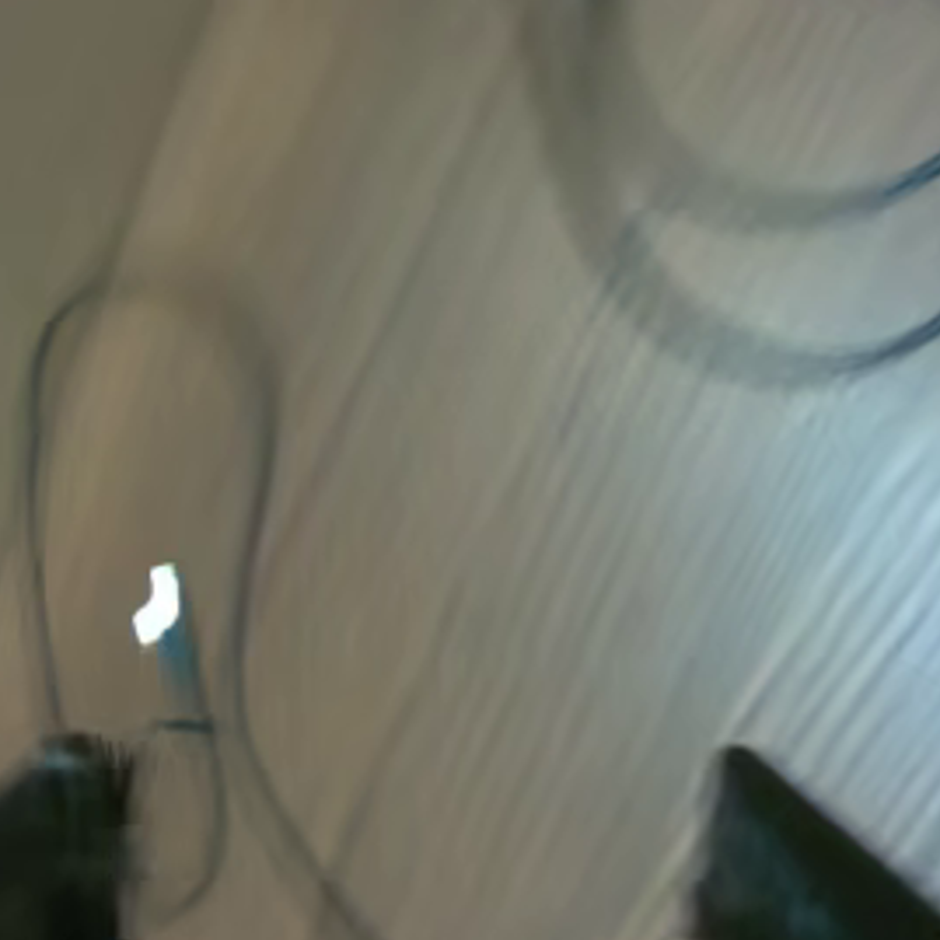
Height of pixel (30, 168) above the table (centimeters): 6.4
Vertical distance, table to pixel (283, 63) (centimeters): 0.0
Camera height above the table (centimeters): 40.1
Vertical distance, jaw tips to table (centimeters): 32.0
